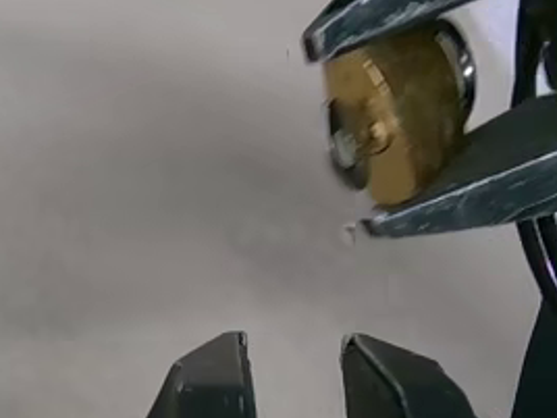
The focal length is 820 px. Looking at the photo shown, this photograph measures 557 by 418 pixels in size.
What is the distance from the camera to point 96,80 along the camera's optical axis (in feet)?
0.916

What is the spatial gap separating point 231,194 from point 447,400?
22.8 cm

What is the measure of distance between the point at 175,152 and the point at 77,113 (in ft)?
0.134

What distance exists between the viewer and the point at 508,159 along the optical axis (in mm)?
132

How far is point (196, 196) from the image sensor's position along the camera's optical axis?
28.8 centimetres

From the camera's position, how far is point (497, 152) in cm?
13.5

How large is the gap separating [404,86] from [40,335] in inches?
4.95

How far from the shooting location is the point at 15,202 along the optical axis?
22.5cm

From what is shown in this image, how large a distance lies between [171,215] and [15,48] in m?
0.072

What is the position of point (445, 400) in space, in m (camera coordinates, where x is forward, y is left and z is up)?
(0.079, -0.016, -0.019)

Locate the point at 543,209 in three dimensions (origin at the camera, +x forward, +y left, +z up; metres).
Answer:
(0.133, -0.042, 0.000)

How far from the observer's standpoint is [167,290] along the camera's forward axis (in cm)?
25.3

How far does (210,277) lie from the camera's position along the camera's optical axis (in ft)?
0.890

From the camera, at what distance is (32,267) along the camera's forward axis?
0.712ft

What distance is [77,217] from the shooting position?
23.9cm

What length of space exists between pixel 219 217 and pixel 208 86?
0.207ft

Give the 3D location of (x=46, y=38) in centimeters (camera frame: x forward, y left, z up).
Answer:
(27.1, 7.6, 5.6)
